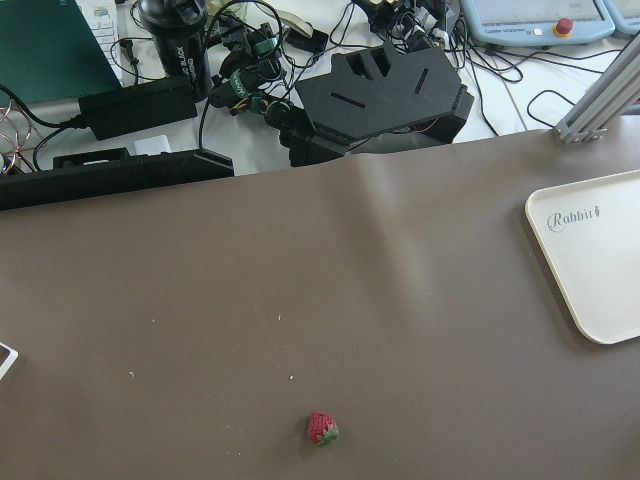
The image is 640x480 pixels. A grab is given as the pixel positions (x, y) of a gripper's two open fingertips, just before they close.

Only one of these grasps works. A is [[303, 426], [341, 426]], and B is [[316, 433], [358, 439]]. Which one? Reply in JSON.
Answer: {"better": "A", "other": "finger_hits_object"}

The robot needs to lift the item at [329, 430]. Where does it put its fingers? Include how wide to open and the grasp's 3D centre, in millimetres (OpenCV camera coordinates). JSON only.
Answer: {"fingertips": [[318, 402], [326, 453]], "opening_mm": 52, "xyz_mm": [2, 203, 511]}

